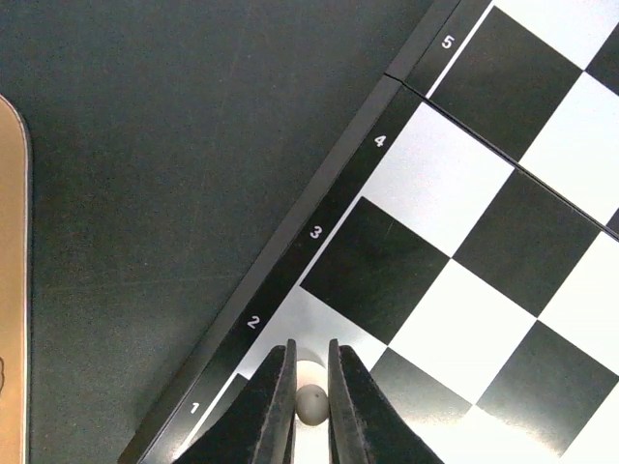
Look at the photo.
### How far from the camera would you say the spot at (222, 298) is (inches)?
4.9 inches

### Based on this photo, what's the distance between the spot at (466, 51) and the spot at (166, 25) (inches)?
3.6 inches

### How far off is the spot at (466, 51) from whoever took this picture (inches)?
4.1 inches

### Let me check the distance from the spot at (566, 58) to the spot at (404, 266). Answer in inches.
2.9 inches

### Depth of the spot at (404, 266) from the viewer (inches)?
4.3 inches

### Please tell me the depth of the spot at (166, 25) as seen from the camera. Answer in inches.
4.7 inches

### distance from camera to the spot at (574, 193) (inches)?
4.2 inches

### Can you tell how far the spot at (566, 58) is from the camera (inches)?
4.1 inches

